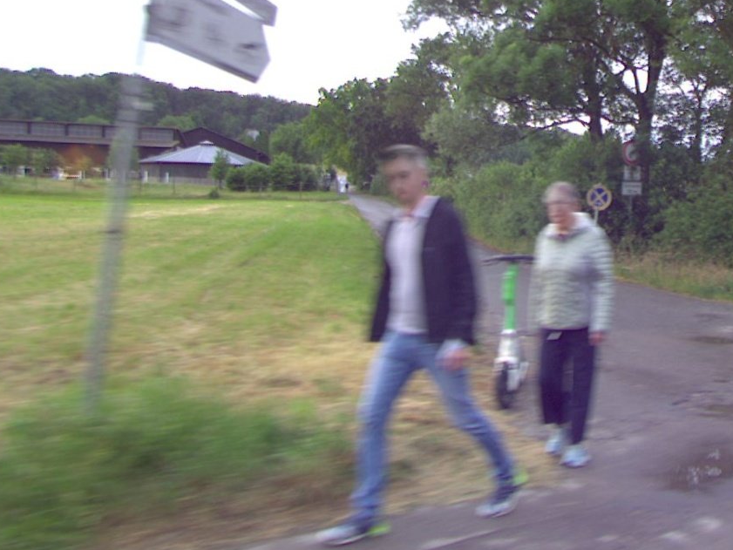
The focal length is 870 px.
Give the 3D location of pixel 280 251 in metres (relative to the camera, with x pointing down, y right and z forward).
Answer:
(-0.56, -1.96, 21.45)

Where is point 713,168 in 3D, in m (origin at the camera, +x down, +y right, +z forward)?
(-2.35, 8.00, 18.91)

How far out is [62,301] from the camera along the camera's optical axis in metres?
11.7

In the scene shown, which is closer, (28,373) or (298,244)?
(28,373)

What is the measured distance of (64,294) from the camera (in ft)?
42.1

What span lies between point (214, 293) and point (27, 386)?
6243 mm

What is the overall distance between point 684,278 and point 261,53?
11.8 m

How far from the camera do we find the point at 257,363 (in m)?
8.15

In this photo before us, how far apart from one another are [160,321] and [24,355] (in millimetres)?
2167

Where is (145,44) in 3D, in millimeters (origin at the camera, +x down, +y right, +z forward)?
(-1144, -1104, 4651)

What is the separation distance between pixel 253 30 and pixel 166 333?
15.1ft

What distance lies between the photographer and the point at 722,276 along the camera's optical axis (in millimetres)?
14783

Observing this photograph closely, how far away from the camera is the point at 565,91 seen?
71.8ft

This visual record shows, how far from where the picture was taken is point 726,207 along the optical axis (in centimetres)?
1533

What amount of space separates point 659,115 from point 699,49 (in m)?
4.25

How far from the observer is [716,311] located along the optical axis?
39.3ft

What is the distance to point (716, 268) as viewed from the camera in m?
15.0

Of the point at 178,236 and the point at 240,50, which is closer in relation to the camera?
the point at 240,50

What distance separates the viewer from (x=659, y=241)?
56.0 ft

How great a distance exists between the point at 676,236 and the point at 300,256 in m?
8.51

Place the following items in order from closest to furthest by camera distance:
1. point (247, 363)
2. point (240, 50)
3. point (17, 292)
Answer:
point (240, 50) → point (247, 363) → point (17, 292)

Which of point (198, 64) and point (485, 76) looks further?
point (485, 76)

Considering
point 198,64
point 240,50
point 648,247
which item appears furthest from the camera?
point 648,247
